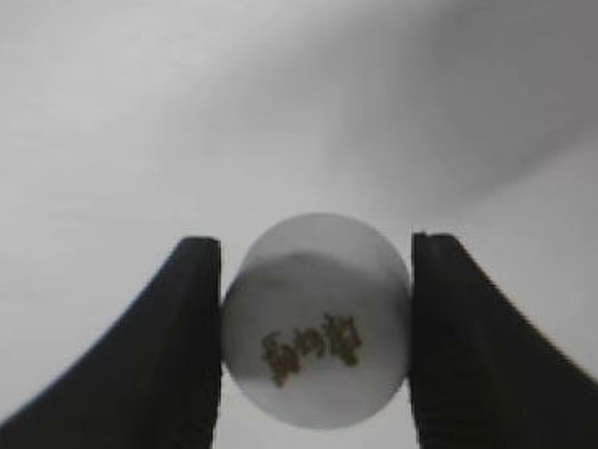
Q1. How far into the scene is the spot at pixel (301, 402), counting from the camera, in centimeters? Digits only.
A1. 12.1

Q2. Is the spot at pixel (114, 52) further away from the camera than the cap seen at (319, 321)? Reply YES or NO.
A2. YES

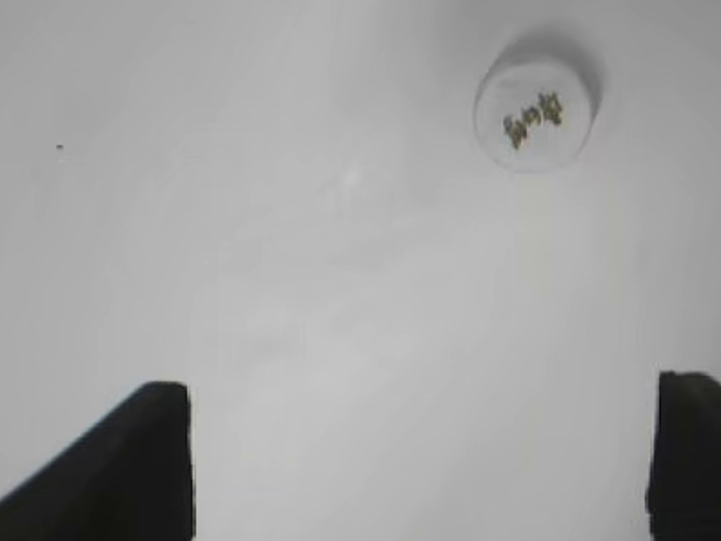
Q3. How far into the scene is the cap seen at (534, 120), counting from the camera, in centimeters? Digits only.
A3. 21.1

